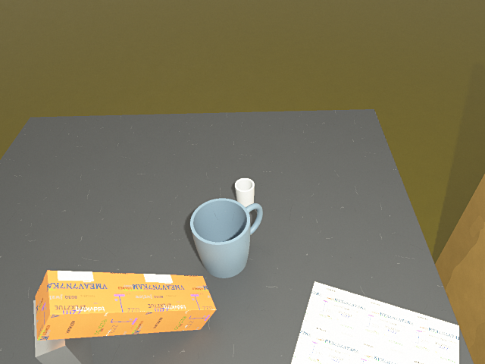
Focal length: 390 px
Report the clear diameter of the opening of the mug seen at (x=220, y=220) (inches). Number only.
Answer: 3
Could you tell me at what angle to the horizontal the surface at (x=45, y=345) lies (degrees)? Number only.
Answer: 0
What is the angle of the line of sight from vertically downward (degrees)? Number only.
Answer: 45
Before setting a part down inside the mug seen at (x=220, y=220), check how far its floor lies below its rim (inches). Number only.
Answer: 4
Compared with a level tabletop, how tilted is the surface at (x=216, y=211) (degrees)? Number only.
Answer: 88
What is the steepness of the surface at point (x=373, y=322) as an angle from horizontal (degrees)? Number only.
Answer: 0
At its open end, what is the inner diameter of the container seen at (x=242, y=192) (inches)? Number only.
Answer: 1
